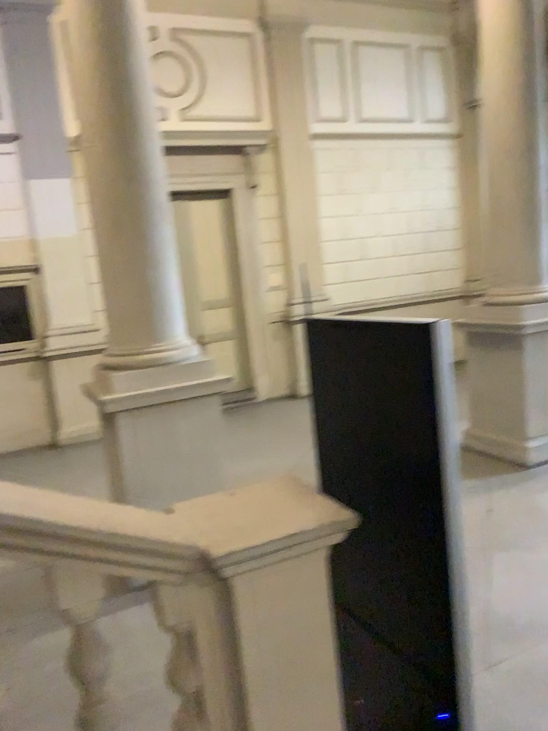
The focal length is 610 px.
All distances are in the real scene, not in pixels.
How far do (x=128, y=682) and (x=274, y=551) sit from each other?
1.92 m

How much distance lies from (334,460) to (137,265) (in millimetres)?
2377

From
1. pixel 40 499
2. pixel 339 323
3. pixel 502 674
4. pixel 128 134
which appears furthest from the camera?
pixel 128 134

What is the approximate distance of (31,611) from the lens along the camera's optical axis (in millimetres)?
3900

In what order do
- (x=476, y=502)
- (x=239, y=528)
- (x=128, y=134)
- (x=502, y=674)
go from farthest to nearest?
(x=476, y=502), (x=128, y=134), (x=502, y=674), (x=239, y=528)

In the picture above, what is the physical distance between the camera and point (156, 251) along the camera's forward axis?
160 inches

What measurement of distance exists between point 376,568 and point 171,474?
236 cm

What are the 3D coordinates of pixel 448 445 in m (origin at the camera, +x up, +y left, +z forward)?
(-0.23, -0.49, 1.72)

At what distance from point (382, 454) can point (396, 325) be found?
43 cm

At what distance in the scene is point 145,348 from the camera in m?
4.11

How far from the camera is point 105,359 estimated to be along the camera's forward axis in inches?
161

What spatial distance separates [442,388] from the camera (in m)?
1.69

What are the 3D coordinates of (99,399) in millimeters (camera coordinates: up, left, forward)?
(-234, 1124, 3900)

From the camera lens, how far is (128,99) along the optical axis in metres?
3.91

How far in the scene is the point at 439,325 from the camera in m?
1.70

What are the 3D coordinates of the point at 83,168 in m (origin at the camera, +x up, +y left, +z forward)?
(1.27, 1.25, 3.95)

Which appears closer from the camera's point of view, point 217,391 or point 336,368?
point 336,368

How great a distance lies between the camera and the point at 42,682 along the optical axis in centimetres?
319

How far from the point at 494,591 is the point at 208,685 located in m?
2.39

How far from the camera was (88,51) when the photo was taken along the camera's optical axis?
12.5 feet

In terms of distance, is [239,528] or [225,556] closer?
[225,556]

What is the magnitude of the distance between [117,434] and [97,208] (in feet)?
4.86

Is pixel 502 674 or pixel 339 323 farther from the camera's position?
pixel 502 674
